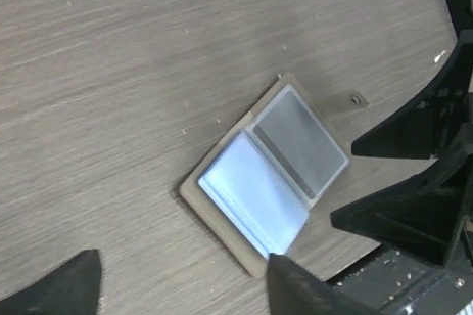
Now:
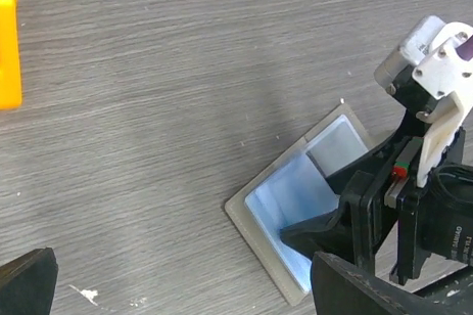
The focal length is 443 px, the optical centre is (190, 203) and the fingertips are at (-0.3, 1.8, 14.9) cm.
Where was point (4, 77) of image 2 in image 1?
out of view
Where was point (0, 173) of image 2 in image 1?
out of view
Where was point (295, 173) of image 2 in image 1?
[241, 153]
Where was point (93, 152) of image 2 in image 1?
[31, 159]
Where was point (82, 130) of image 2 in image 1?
[16, 137]
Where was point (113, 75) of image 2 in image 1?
[42, 76]
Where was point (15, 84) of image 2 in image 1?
out of view
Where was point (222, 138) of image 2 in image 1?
[162, 128]
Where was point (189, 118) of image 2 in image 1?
[126, 112]
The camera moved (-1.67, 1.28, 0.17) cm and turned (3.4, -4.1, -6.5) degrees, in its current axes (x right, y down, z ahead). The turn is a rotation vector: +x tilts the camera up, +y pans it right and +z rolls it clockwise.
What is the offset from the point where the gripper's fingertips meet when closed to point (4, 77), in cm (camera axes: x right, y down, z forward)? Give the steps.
In image 1: out of view, so can't triangulate
Estimated depth ~ 25.3 cm
Right of the camera = (x - centre x) * depth / focal length = (4 - 190) * 25.3 / 443 = -10.6 cm
Down from the camera = (y - centre y) * depth / focal length = (77 - 203) * 25.3 / 443 = -7.2 cm
Offset = (right, down, depth) - fingertips = (-10.6, -7.2, 25.3) - (-0.3, 1.8, 14.9) = (-10.3, -9.0, 10.4) cm
Would the fingertips close on that exact spot? no
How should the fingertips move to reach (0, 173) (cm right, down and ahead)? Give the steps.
In image 1: out of view, so can't triangulate
Estimated depth ~ 29.0 cm
Right of the camera = (x - centre x) * depth / focal length = (0 - 190) * 29.0 / 443 = -12.4 cm
Down from the camera = (y - centre y) * depth / focal length = (173 - 203) * 29.0 / 443 = -2.0 cm
Offset = (right, down, depth) - fingertips = (-12.4, -2.0, 29.0) - (-0.3, 1.8, 14.9) = (-12.1, -3.8, 14.1) cm
Would the fingertips close on that exact spot? no
